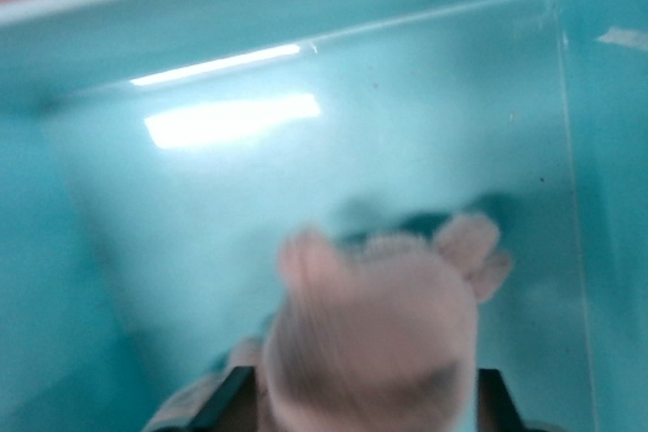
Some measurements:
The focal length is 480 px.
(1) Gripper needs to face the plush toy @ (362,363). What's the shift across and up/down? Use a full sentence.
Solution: Aiming the tool tip at the plush toy @ (362,363) without moving forward requires 0.0cm to the left and 1.9cm up.
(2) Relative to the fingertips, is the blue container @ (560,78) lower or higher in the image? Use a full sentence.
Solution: In the image, the blue container @ (560,78) appears higher than the fingertips.
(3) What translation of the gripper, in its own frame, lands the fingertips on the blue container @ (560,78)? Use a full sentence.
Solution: Relative to the gripper's fingertips, the blue container @ (560,78) is positioned 7.9cm to the right, 11.9cm up and 4.6cm forward.
